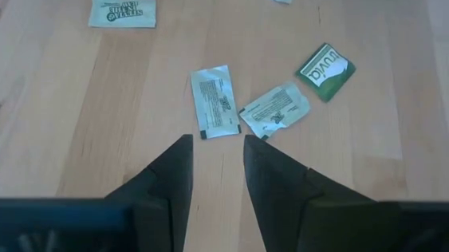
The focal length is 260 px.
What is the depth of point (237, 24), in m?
0.255
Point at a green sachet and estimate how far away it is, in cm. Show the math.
Position in the image: (327, 70)
Endpoints: (311, 57), (341, 85)
Span in pixels = sqrt((341 - 311)^2 + (85 - 57)^2) = 41 px
Actual span: about 3.9 cm
Depth = focal length * actual span / span in pixels = 260 * 3.9 / 41 = 24.7 cm
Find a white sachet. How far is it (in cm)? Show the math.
Position in the image: (125, 12)
Endpoints: (91, 10), (155, 12)
Span in pixels = sqrt((155 - 91)^2 + (12 - 10)^2) = 64 px
Actual span: about 6.0 cm
Depth = focal length * actual span / span in pixels = 260 * 6.0 / 64 = 24.4 cm
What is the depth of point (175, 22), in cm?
24.9
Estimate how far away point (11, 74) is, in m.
0.219
